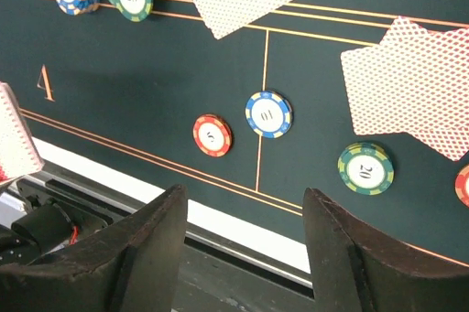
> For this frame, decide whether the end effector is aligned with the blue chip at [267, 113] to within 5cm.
No.
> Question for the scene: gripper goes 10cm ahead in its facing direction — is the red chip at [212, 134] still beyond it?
Yes.
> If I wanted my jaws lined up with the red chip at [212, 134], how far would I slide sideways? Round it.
3cm left, approximately.
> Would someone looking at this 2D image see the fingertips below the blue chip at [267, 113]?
Yes.
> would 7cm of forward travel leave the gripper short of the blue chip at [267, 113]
Yes.
